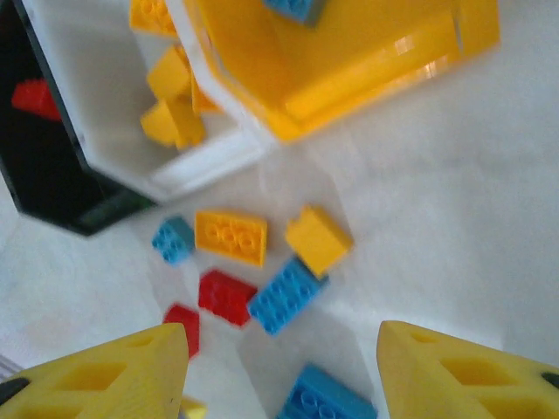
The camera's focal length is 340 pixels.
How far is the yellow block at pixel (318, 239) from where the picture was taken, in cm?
Approximately 23.5 centimeters.
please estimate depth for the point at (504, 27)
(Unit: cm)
Approximately 17.4 centimeters.
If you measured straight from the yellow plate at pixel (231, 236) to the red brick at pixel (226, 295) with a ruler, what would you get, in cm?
Approximately 5.1 centimeters.
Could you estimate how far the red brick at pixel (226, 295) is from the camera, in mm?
Approximately 283 millimeters.
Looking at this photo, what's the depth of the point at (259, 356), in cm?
Approximately 30.7 centimeters.
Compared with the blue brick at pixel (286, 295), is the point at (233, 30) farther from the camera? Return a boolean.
False
